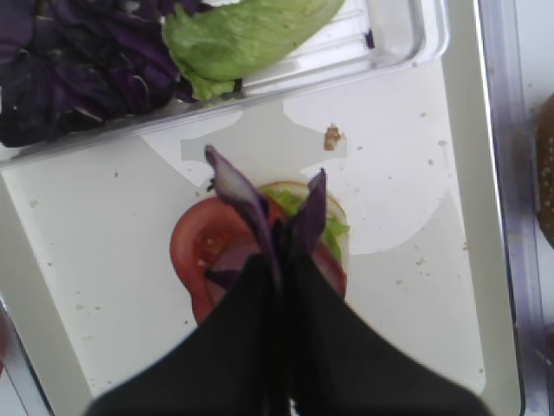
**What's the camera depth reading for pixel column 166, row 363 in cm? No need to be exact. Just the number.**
7

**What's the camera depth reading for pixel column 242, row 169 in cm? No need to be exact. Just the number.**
23

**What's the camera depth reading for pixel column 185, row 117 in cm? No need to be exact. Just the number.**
22

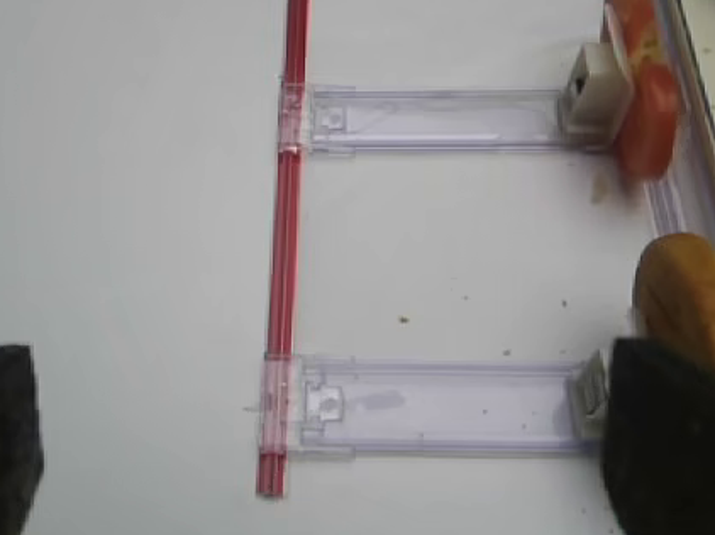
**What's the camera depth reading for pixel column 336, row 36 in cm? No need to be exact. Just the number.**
41

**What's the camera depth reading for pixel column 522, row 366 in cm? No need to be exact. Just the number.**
34

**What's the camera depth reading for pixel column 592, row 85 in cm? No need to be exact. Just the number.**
35

